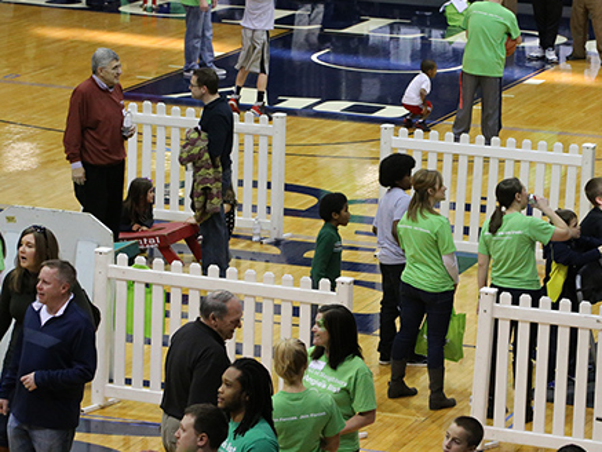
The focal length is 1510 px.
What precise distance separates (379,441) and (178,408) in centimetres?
210

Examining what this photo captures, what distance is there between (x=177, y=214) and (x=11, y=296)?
5.67 meters

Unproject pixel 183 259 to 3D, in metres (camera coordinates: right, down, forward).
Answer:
(-0.92, 0.27, 12.02)

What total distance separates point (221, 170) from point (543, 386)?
3.50 metres

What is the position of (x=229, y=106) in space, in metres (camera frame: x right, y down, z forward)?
(-0.53, -0.88, 11.18)

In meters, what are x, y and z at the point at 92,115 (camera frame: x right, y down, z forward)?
(-1.54, -0.82, 11.33)

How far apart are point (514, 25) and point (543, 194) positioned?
7.68 feet

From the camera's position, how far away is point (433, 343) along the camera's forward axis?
9.22 meters

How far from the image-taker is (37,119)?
16.7m

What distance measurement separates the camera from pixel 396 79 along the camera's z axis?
19406mm

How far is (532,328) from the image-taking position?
9718 millimetres

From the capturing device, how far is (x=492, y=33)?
14.7 metres

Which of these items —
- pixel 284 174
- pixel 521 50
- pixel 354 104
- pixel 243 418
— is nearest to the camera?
pixel 243 418

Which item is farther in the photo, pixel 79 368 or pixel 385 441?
pixel 385 441

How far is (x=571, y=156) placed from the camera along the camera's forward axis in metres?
11.8

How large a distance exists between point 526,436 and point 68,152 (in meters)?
4.47

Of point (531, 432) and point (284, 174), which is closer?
point (531, 432)

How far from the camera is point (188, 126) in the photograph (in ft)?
42.8

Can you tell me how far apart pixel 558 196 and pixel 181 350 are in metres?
5.94

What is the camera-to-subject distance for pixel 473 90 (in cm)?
1503

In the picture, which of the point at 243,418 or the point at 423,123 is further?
the point at 423,123

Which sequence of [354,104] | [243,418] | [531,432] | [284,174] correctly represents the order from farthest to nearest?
1. [354,104]
2. [284,174]
3. [531,432]
4. [243,418]

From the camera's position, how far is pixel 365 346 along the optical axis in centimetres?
1045
